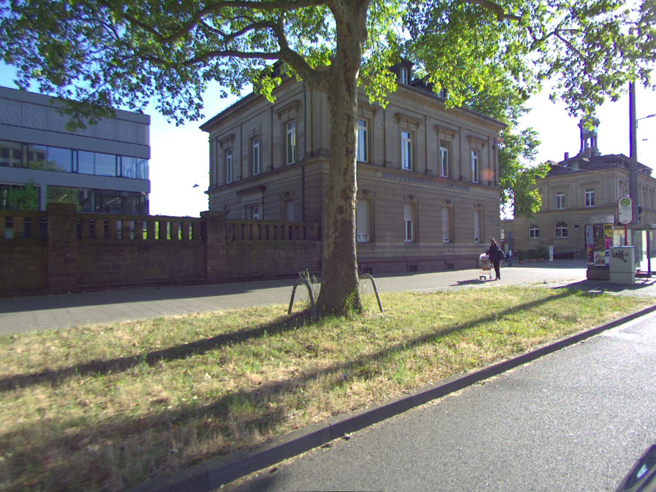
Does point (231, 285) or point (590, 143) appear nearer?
point (231, 285)

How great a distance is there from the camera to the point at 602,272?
17.7 meters

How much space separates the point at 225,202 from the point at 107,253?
44.1ft

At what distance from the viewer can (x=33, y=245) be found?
38.8 ft

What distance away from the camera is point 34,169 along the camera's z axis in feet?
130

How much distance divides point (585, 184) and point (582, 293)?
43.9 meters

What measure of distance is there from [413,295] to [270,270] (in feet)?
23.5

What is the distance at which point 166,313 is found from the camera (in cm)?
873

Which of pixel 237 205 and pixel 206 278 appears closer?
pixel 206 278

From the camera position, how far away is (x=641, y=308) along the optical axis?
8938 mm

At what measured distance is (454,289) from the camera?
1253 centimetres

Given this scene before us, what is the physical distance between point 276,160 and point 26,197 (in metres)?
31.4

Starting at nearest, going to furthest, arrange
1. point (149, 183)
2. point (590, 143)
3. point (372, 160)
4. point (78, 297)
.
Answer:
point (78, 297) < point (372, 160) < point (149, 183) < point (590, 143)

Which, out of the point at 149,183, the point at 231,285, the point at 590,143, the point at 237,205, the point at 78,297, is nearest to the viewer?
the point at 78,297

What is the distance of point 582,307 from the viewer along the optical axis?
904 centimetres

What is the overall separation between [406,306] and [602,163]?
49.3 m

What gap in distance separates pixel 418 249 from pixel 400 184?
3656 millimetres

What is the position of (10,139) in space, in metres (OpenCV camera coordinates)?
(-29.66, -9.58, 38.73)

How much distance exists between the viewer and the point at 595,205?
47.1 metres

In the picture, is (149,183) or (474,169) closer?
(474,169)

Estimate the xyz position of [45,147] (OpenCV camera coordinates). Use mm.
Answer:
(-27707, -9353, 40659)

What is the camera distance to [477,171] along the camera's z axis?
1075 inches

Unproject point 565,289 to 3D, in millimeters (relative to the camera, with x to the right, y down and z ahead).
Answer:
(7467, 1323, 12597)
